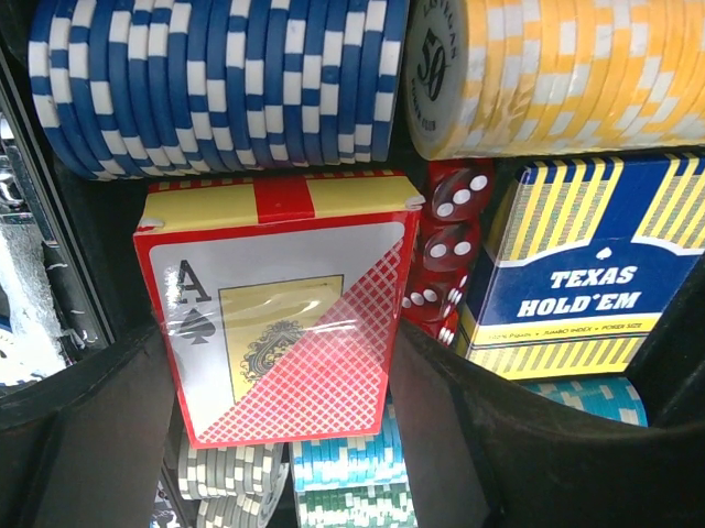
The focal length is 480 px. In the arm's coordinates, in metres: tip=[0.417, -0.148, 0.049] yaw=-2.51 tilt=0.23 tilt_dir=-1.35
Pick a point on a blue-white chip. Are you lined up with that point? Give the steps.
Blue-white chip: at (361, 103)
Spot straight below the gripper: (282, 324)
Gap right in the picture ≈ 0.013 m
Gap up in the picture ≈ 0.076 m
Picture right, in the arm's axes = (cos(yaw), sin(yaw)) = (cos(-2.51), sin(-2.51)) = (-0.807, -0.590)
Picture up, in the arm's axes = (-sin(yaw), cos(yaw)) = (0.590, -0.807)
Move = gap right * picture right + gap up * picture up = 0.013 * (-0.807, -0.590) + 0.076 * (0.590, -0.807) = (0.034, -0.069) m
Target = tip + move = (0.417, -0.148) + (0.034, -0.069) = (0.451, -0.217) m
Length of the move = sqrt(0.034^2 + (-0.069)^2) = 0.077 m
Lined up (within 0.02 m)? 0.077 >= 0.02, so no
